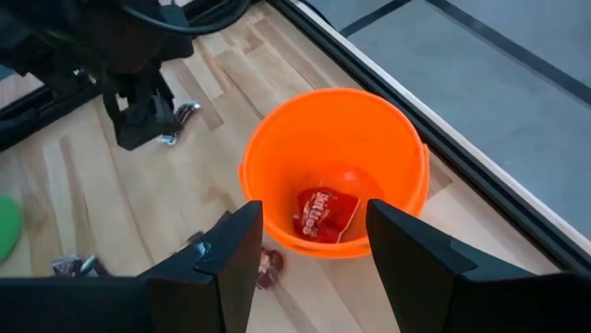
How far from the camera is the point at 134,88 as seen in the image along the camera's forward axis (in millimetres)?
300

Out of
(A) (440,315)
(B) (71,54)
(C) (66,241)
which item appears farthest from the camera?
(C) (66,241)

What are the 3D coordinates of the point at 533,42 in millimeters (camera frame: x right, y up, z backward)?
(1149, 594, -1433)

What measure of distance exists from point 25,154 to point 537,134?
5.300 feet

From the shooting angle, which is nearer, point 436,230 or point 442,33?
point 436,230

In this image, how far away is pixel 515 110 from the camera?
1.285m

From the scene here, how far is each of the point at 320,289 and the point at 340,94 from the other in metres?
0.195

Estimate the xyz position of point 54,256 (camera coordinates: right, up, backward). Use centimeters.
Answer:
(-30.7, -11.6, -38.1)

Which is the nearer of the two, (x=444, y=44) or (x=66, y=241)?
(x=66, y=241)

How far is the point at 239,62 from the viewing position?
48.2cm

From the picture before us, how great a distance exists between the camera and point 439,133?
13.54 inches

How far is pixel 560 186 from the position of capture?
1.115m

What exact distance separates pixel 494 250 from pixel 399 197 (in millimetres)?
119

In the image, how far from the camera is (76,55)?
0.863 ft

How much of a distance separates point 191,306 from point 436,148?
35.3 centimetres

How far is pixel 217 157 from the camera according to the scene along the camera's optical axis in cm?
40.5

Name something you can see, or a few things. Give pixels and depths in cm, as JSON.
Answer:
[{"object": "orange cup", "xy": [277, 157], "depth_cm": 29.8}, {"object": "red packet", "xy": [324, 215], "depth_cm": 32.1}]

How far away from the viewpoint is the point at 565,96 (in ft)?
4.197
